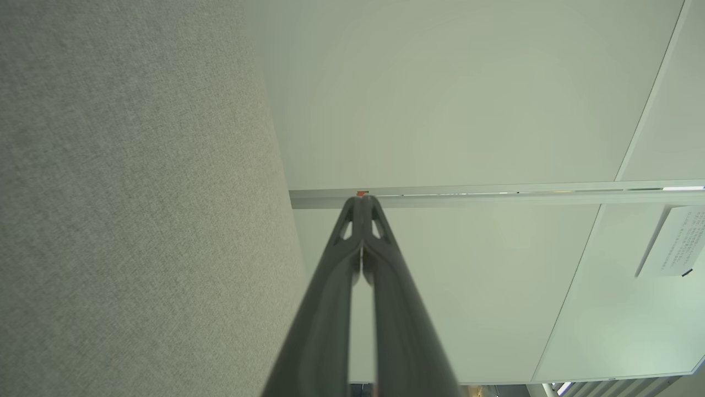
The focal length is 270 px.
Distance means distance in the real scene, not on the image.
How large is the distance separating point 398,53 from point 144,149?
596 mm

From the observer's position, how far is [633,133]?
0.664m

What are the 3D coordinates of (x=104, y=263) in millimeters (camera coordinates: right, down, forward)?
(-144, 43, 150)

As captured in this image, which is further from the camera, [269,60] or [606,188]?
[606,188]

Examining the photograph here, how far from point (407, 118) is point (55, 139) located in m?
0.666

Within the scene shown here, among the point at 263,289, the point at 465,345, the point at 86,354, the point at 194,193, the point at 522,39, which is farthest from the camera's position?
the point at 465,345

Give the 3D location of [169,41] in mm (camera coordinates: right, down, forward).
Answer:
(-140, -115, 201)

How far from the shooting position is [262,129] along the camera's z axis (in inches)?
14.10

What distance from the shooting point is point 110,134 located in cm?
15.4

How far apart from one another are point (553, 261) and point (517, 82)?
600mm

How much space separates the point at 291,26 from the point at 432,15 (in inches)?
12.77

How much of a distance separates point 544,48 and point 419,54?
0.942 feet

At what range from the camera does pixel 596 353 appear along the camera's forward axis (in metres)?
1.031

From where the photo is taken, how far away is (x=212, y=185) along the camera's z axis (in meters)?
0.249

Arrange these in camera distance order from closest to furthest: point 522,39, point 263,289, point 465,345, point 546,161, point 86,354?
point 86,354
point 263,289
point 522,39
point 546,161
point 465,345

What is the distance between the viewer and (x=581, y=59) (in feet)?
1.969

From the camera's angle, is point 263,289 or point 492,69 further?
point 492,69

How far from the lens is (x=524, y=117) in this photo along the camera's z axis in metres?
0.674

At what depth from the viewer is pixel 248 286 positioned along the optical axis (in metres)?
0.310

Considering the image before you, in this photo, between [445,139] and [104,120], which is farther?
[445,139]

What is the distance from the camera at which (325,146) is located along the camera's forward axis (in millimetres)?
753

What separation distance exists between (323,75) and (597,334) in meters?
1.376

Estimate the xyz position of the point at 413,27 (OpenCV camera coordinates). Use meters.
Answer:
(0.142, -0.370, 0.602)
